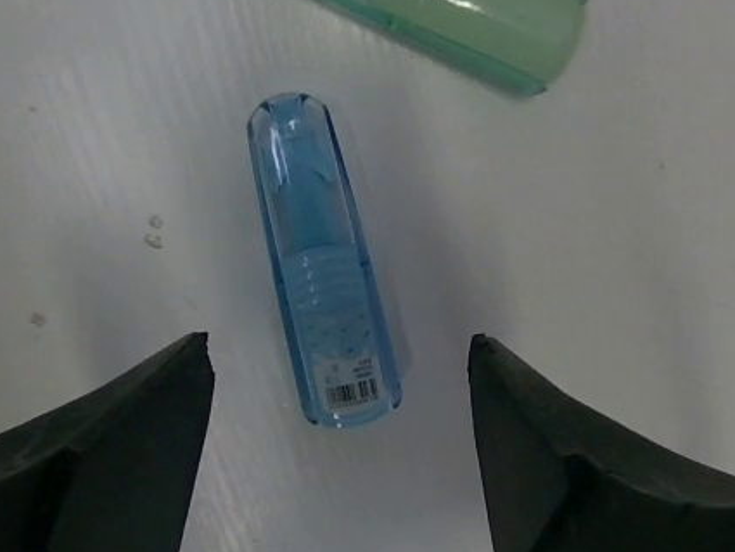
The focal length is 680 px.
Operator: Depth to the blue marker seen at (325, 279), please.
Robot: 0.16 meters
Operator: Is the distance from the camera to the surface at (358, 16) smaller than the distance from the camera to the surface at (345, 464)?
Robot: yes
Operator: i need the depth for the surface at (12, 111)
Robot: 0.16 meters
Operator: Depth of the surface at (151, 82) from the viewer?
Robot: 0.16 meters
Operator: Between the surface at (592, 211) and the surface at (459, 2), which is further from where the shot was taken?
Robot: the surface at (592, 211)
